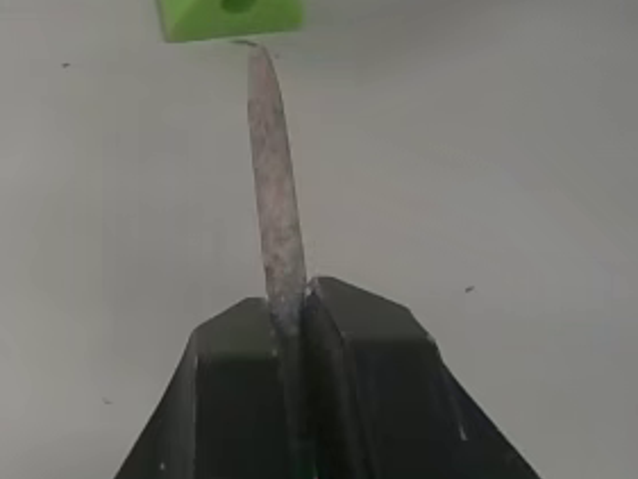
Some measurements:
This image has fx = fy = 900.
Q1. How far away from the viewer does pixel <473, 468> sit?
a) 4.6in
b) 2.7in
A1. b

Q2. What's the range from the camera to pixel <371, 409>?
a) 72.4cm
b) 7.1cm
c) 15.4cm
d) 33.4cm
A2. b

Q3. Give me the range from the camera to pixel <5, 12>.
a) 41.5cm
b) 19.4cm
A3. b

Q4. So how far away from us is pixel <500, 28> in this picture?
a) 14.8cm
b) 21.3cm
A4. b

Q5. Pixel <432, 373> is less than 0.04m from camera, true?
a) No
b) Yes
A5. a

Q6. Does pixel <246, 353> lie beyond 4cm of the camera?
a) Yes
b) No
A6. a

